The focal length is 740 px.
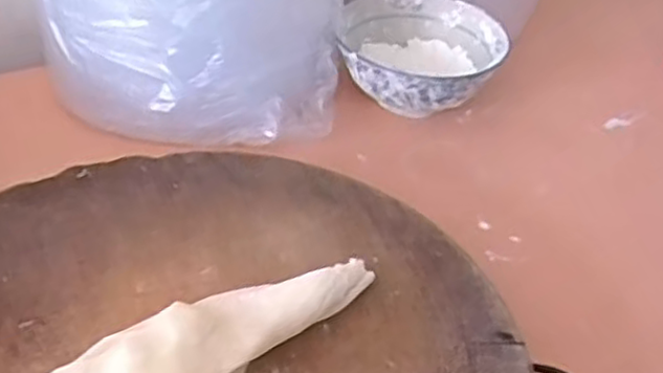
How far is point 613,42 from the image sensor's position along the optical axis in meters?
0.804

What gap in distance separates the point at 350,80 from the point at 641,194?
0.254 m

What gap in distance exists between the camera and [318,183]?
49.4 centimetres

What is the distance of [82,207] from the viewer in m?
0.461

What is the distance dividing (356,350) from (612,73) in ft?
1.591

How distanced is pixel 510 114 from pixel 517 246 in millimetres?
178

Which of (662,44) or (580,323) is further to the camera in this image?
(662,44)

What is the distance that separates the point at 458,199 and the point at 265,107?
165mm

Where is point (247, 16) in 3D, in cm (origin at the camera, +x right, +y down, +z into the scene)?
(-6.0, -12.2, 54.6)

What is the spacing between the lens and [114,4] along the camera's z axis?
1.727 ft

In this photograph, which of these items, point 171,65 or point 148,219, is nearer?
point 148,219

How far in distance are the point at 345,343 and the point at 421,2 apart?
0.402 metres

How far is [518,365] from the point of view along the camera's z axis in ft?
1.252

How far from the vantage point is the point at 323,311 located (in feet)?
1.225

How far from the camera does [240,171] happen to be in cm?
50.0

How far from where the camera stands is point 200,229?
17.68 inches

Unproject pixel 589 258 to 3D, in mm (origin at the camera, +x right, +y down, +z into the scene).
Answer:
(179, 50, 509)

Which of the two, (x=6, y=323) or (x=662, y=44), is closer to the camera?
(x=6, y=323)

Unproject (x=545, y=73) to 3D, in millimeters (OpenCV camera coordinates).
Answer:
(205, -108, 714)

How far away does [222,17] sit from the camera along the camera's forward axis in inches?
21.06

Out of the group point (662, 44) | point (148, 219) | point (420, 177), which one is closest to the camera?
point (148, 219)

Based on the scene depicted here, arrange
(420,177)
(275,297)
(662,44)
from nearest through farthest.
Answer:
1. (275,297)
2. (420,177)
3. (662,44)

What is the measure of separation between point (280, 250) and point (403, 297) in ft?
0.260
